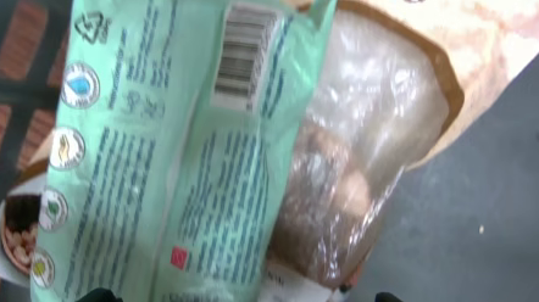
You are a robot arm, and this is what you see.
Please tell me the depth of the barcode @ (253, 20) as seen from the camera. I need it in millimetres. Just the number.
101
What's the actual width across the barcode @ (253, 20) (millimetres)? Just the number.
12
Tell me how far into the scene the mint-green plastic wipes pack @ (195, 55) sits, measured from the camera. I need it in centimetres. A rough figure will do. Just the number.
11
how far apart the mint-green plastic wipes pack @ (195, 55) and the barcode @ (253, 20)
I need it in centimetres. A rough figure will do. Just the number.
2
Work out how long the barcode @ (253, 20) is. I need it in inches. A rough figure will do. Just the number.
1
